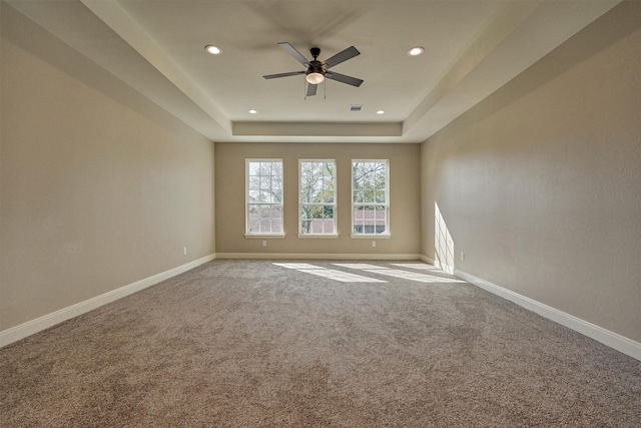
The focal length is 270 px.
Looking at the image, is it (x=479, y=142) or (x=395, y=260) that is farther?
(x=395, y=260)

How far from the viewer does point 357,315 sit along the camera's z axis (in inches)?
111

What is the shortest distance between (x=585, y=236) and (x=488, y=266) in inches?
58.0

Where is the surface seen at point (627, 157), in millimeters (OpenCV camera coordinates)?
(2346, -429, 2096)

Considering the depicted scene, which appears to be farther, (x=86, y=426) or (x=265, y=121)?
(x=265, y=121)

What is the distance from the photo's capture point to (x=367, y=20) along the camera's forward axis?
8.93 ft

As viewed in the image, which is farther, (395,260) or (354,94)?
(395,260)

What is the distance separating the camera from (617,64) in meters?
2.14

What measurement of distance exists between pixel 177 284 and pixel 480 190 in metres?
4.66

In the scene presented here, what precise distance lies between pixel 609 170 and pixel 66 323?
500 cm

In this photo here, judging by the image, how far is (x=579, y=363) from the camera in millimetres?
1919

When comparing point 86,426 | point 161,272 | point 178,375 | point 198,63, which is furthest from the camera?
point 161,272

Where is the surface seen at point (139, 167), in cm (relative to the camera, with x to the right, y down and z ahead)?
(-253, -65, 384)

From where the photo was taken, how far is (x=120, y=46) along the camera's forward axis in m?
2.68

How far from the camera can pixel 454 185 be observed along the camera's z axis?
4.77 m

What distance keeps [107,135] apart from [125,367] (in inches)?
107

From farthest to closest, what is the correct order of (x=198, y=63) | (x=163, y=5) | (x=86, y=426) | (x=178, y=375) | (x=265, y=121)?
(x=265, y=121) > (x=198, y=63) > (x=163, y=5) > (x=178, y=375) > (x=86, y=426)

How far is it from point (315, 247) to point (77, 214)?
4.39 meters

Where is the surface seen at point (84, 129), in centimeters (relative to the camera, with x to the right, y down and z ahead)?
(-255, -91, 296)

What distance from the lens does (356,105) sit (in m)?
4.89

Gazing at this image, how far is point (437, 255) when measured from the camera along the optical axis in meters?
5.50

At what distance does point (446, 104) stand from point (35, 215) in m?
4.98

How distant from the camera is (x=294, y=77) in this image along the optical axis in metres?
3.86
